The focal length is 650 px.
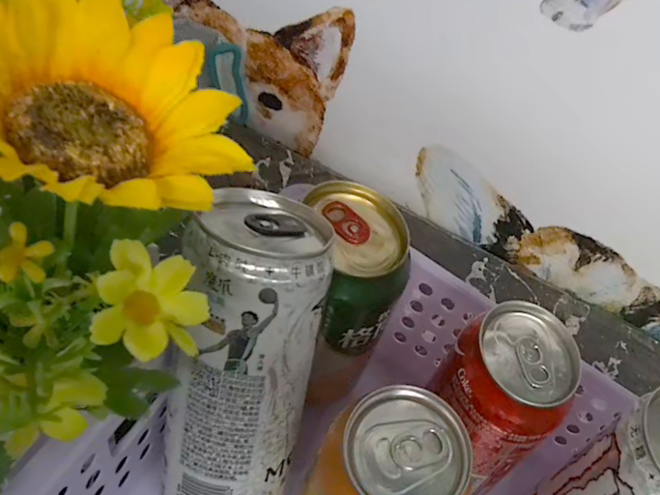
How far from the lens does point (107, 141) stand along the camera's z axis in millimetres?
190

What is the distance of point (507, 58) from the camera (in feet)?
1.38

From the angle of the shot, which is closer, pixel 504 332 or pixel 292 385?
pixel 292 385

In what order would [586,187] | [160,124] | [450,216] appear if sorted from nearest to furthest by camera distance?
1. [160,124]
2. [586,187]
3. [450,216]

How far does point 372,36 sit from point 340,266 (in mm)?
204

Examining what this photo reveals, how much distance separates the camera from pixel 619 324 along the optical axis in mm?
479

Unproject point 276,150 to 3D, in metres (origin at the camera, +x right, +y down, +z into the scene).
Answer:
(-0.032, -0.062, 0.499)

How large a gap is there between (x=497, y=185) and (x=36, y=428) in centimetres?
35.9

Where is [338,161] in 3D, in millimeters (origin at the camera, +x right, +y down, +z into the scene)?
(12, -59, 529)

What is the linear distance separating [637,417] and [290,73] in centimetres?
33.8

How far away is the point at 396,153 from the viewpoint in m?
0.50

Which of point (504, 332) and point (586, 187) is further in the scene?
point (586, 187)

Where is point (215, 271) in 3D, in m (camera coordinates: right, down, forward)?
(-0.039, 0.010, 0.254)

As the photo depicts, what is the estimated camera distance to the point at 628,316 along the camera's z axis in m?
0.50

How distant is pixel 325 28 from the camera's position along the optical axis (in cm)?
46.4

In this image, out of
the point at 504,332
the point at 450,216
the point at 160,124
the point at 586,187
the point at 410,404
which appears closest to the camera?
the point at 160,124

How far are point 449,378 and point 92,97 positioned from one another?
0.19 meters

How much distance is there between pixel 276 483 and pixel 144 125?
0.568ft

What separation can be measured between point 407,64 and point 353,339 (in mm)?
207

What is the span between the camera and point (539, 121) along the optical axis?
436 millimetres

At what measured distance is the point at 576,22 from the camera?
388 millimetres

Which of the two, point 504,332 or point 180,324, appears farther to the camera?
point 504,332

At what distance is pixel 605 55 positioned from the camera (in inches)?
15.42
